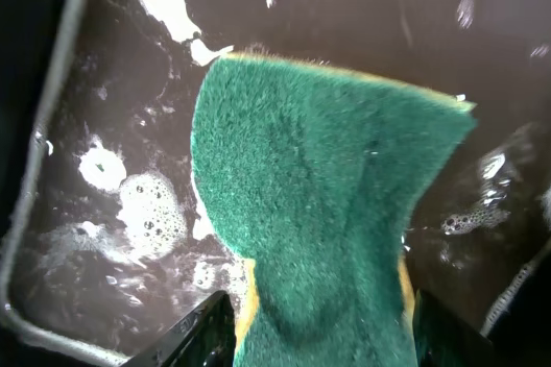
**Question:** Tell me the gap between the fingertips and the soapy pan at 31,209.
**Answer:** About 10.4 cm.

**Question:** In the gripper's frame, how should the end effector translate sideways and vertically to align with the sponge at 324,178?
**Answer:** Move 0.1 cm to the right and 3.1 cm up.

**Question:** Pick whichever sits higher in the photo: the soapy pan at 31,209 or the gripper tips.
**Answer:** In the photo, the soapy pan at 31,209 appears higher than the gripper tips.

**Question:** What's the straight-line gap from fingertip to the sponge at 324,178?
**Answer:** It measures 3.7 cm.

